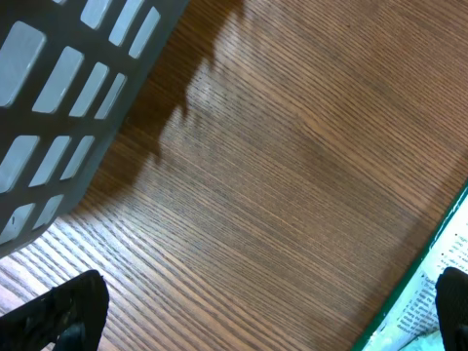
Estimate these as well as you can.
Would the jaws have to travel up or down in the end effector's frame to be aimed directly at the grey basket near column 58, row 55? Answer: Up.
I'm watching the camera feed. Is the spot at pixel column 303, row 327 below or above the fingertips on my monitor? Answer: Below.
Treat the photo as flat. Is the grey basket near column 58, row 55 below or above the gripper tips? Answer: Above.
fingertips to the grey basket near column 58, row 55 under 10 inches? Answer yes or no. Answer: Yes.
